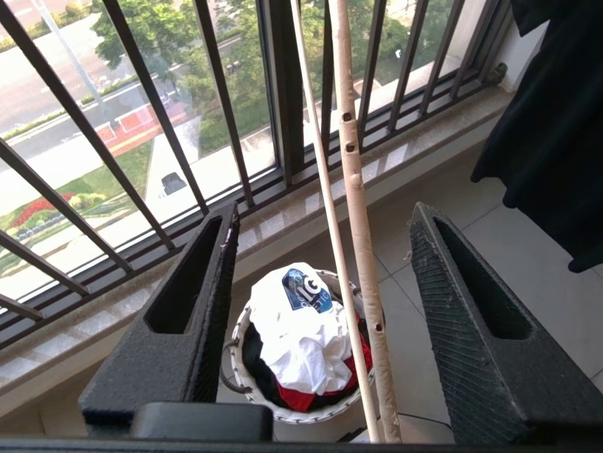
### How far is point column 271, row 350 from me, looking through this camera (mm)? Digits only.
932

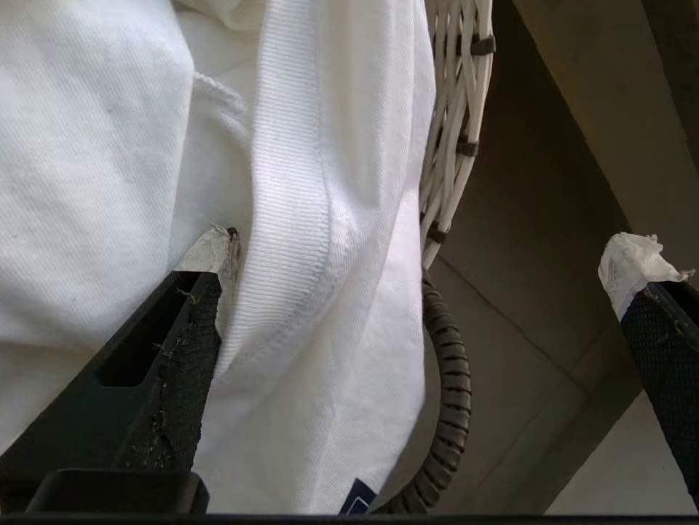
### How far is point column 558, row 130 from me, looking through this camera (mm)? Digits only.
595

